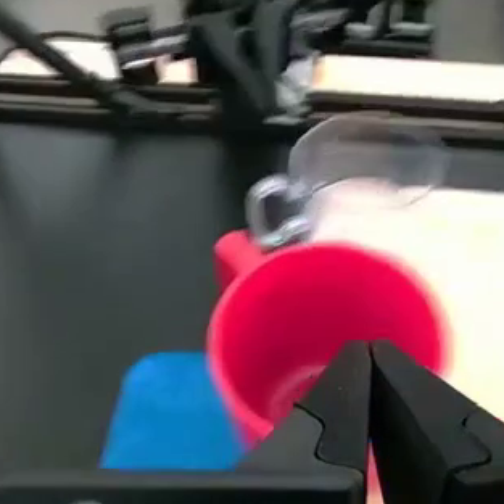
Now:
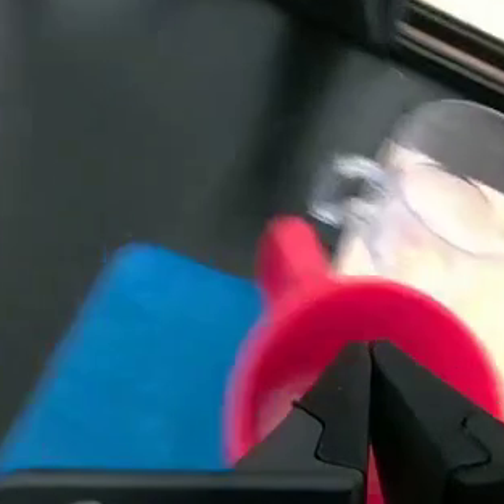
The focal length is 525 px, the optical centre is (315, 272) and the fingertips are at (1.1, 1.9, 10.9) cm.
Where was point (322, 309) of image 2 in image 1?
[269, 290]
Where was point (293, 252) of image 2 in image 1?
[233, 255]
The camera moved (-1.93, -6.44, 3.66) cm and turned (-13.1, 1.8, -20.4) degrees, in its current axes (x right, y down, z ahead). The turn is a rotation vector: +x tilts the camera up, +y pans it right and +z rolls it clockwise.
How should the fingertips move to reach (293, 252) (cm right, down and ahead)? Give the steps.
Same point in image 1: (233, 255)
Lens distortion: small
Without the rotation = (233, 255) rotated by (13.1, -1.8, 20.4) degrees = (246, 102)
Disparity in y = 102 - 252 = -150 px
Pixels from centre = 102 - 272 = -170 px
Depth = (focal length * move down - pixels from centre * move ahead) / disparity = (525 * (-6.44) - (-170) * 3.66) / (-150) = (-3381 - (-622.2)) / (-150) = -2758.8 / (-150) = 18.4 cm
Right of the camera = (x - centre x) * depth / focal length = (293 - 315) * 18.4 / 525 = -0.8 cm
Down from the camera = (y - centre y) * depth / focal length = (252 - 272) * 18.4 / 525 = -0.7 cm
From the fingertips = (right, down, depth) - fingertips = (-0.8, -0.7, 18.4) - (1.1, 1.9, 10.9) = (-1.9, -2.6, 7.5) cm
Between the fingers? no
